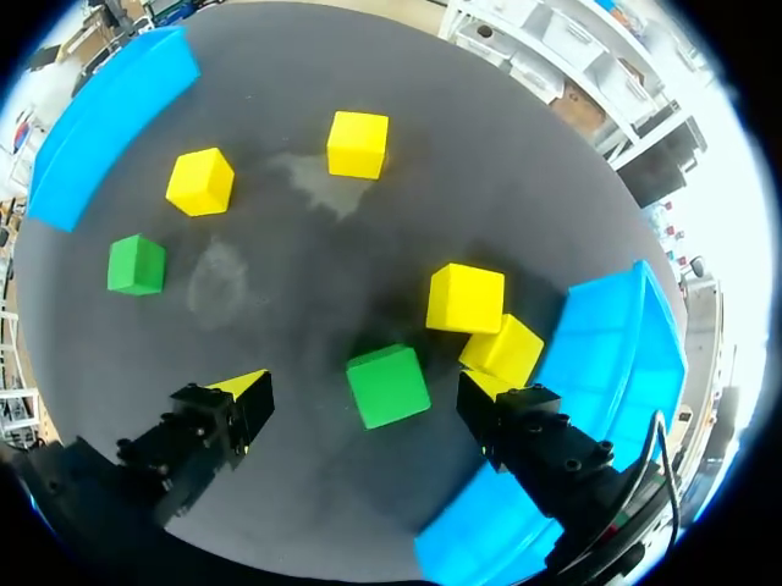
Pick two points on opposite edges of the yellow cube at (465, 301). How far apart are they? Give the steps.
True size ≈ 3.0 cm
Opposite edges: (462, 333), (470, 266)
Apparent size = √((470 − 462)² + (333 − 266)²) = 67 px
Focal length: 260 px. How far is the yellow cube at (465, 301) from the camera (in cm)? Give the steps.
Distance = focal length × true size / apparent size = 260 × 3.0 / 67 = 11.6 cm
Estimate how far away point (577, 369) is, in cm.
10.6
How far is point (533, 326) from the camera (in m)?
0.141
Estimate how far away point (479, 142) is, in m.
0.160
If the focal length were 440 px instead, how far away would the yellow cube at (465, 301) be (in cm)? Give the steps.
Distance = focal length × true size / apparent size = 440 × 3.0 / 67 = 19.7 cm
